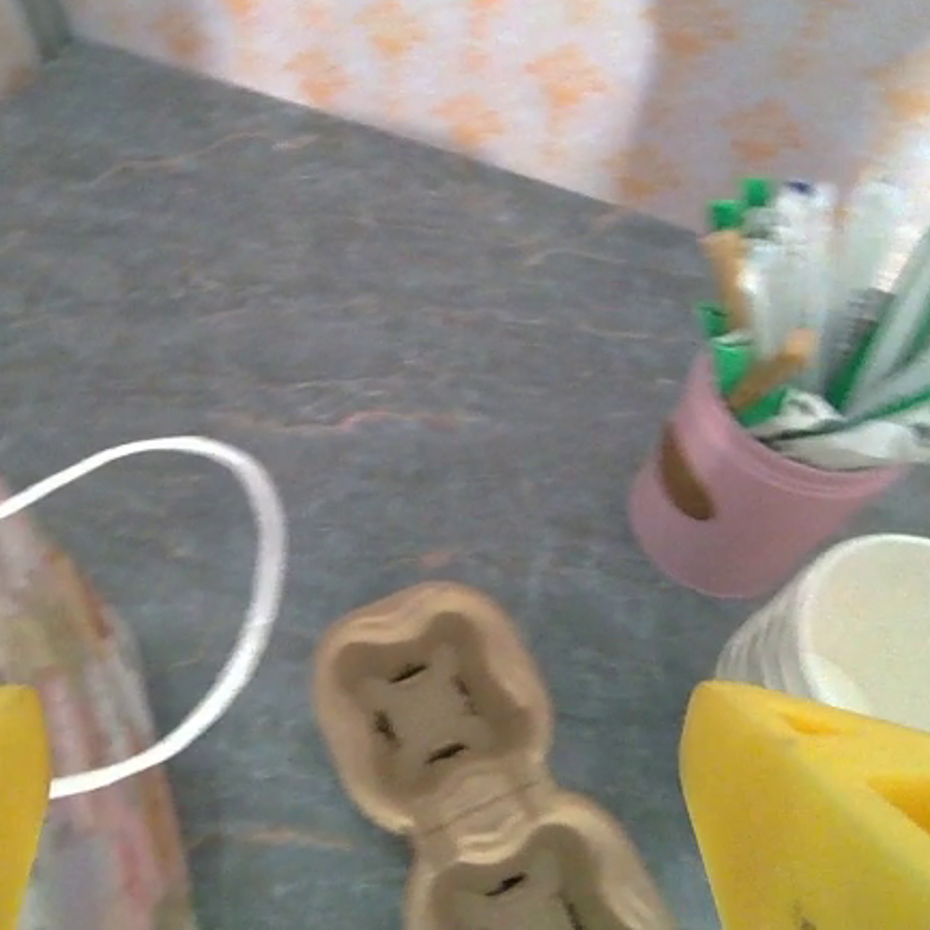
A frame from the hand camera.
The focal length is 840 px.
Q1. In which direction, leftward or rightward from the camera, would a sideways sweep of the brown cup carrier at 430,699 bring it into contact with the pink sachet cup at 727,512?
A1. Rightward.

Q2. When passing the pink sachet cup at 727,512 over to the brown cup carrier at 430,699, does the object travel leftward in the photo?
A2. Yes.

